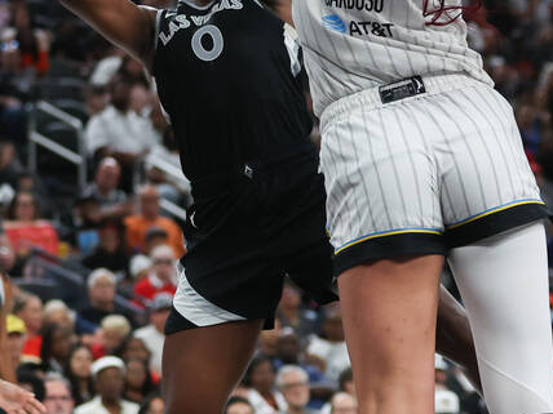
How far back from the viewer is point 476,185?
13.8 ft

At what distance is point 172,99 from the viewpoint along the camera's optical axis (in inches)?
225

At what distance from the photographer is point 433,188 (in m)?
4.18

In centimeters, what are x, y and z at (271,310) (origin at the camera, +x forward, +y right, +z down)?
(554, -1, 30)

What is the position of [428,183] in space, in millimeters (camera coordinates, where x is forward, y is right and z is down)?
(4168, 333, -51)

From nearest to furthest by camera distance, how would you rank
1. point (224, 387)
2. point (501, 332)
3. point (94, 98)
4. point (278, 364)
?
point (501, 332)
point (224, 387)
point (278, 364)
point (94, 98)

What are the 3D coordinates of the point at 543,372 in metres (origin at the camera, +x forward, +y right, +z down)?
(4.27, 0.60, 0.37)

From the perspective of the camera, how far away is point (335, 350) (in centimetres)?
1497

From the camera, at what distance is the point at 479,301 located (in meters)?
4.25

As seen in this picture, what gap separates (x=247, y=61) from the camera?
567 centimetres

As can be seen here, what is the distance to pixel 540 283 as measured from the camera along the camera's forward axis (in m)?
4.26

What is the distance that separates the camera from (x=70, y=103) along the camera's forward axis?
59.8 feet

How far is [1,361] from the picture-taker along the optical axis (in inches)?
352

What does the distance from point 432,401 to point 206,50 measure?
1.77m

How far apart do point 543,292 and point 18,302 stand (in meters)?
9.23

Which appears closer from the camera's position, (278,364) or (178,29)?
(178,29)

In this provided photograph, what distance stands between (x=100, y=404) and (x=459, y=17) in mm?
8275

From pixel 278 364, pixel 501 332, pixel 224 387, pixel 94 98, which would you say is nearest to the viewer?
pixel 501 332

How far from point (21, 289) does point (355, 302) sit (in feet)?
33.1

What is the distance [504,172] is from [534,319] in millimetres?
339

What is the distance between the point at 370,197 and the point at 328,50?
380 mm

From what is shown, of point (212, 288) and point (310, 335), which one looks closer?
point (212, 288)

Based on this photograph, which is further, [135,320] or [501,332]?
[135,320]
